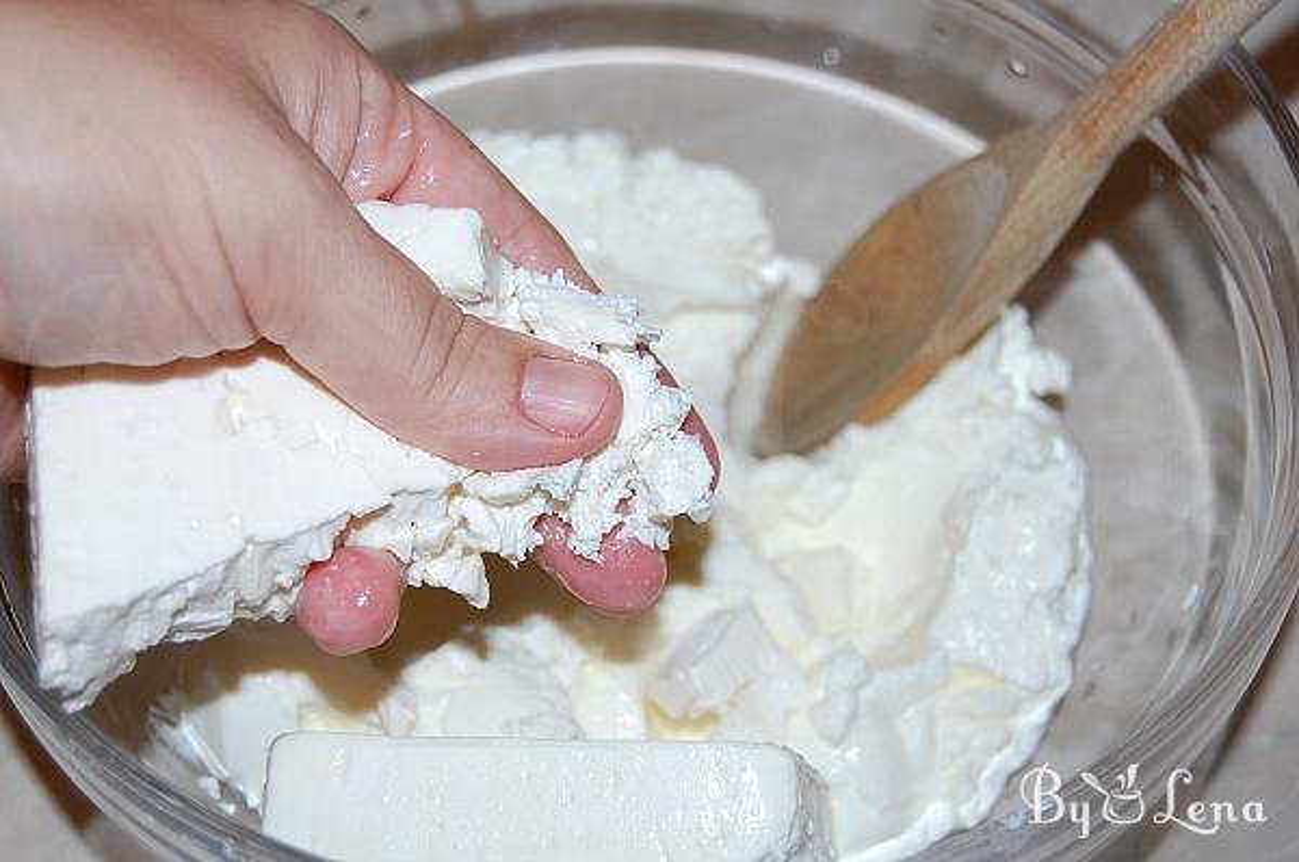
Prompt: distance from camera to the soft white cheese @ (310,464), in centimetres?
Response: around 39.0 centimetres

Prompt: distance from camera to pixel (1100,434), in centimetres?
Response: around 52.1 centimetres

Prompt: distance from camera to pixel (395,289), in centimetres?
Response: around 37.5 centimetres

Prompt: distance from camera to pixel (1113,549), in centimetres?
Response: around 50.5 centimetres

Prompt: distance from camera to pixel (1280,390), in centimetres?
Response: around 48.3 centimetres

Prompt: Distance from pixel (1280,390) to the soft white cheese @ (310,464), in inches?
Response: around 8.2 inches

